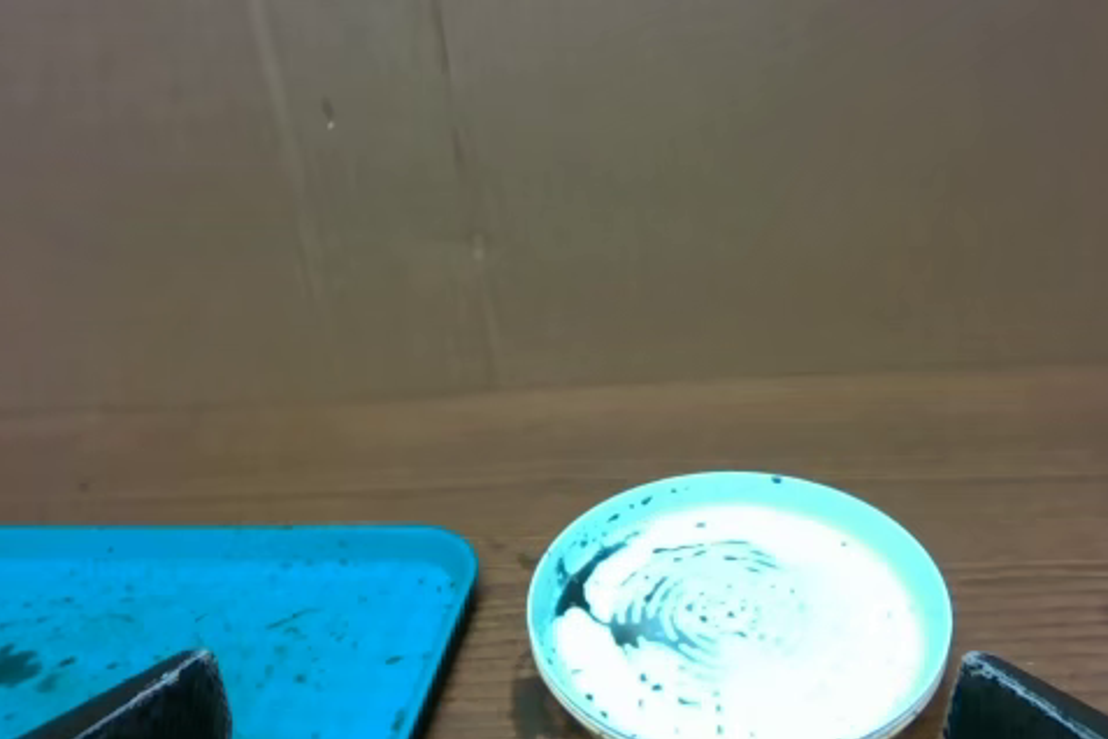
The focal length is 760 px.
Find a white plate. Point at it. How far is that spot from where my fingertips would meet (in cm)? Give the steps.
Where the fingertips would meet: pixel (581, 692), depth: about 9.5 cm
White plate: pixel (742, 605), depth: about 35.1 cm
Forward = object depth - fingertip depth = 35.1 - 9.5 = 25.6 cm
Right of the fingertips: about 7.4 cm
Down from the fingertips: about 5.4 cm
Distance = sqrt(forward^2 + right^2 + down^2) = sqrt(25.6^2 + 7.4^2 + 5.4^2) = 27.2 cm
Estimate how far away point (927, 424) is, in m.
0.512
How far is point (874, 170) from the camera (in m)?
0.538
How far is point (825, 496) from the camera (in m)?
0.389
